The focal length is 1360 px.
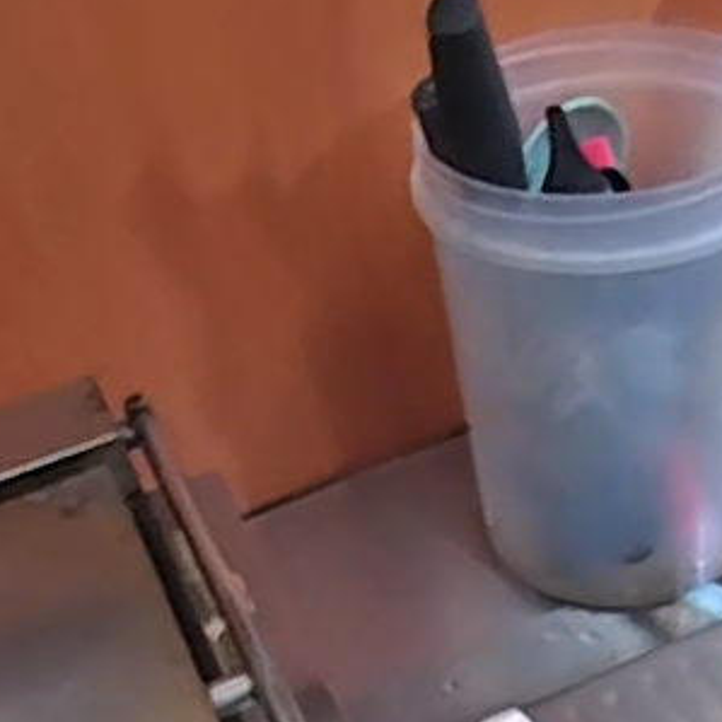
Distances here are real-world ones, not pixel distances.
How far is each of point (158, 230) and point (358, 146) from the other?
0.337 ft

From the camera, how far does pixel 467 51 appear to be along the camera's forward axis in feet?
1.606

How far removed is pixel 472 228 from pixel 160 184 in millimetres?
166

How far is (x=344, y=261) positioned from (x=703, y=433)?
20.0 cm

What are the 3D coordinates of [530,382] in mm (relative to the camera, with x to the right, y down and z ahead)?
(73, 9, 580)

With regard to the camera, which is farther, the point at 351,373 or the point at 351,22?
the point at 351,373

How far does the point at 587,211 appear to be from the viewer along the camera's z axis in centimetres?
51.4

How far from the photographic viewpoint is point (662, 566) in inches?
25.32

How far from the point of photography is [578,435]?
0.599m

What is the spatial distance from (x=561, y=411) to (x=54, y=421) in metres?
0.213

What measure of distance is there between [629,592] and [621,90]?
9.50 inches

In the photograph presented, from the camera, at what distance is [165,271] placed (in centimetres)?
65.2

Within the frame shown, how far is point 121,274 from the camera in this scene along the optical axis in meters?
0.645

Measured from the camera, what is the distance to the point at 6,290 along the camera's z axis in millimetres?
628

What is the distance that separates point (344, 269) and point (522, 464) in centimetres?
14.3

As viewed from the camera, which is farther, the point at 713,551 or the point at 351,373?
the point at 351,373

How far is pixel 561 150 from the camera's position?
0.567m

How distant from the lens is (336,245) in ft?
2.235

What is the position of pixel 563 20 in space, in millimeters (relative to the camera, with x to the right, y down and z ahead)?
(97, -162, 654)

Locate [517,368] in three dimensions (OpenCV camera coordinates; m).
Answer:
(0.067, 0.003, 0.579)
